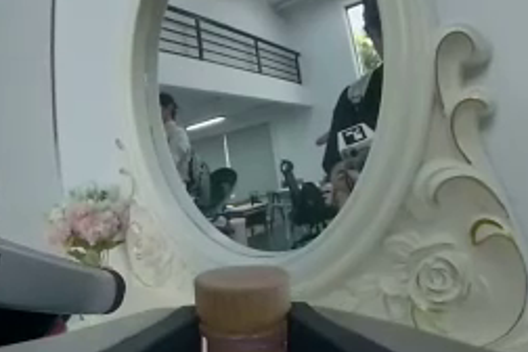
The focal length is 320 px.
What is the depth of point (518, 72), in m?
0.244
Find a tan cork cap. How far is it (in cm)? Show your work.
Position in the image: (244, 300)
Opposite edges: (195, 301), (290, 301)
Apparent span = 290 - 195 = 95 px
Real span: about 3.1 cm
Distance = focal length * real span / apparent span = 320 * 3.1 / 95 = 10.4 cm
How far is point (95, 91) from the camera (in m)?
0.804
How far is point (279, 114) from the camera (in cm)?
46.2
